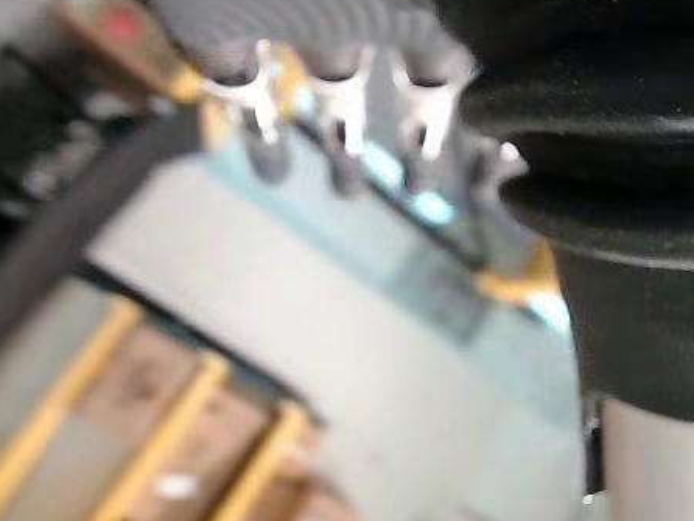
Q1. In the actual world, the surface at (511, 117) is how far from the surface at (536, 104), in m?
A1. 0.005 m

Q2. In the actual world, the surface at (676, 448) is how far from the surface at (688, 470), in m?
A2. 0.005 m

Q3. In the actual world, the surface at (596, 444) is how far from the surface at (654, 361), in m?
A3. 0.037 m

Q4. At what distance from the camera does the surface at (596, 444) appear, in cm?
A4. 10.2 cm

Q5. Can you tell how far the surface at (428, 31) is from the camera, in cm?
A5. 9.5 cm

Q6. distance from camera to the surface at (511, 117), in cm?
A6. 6.3 cm

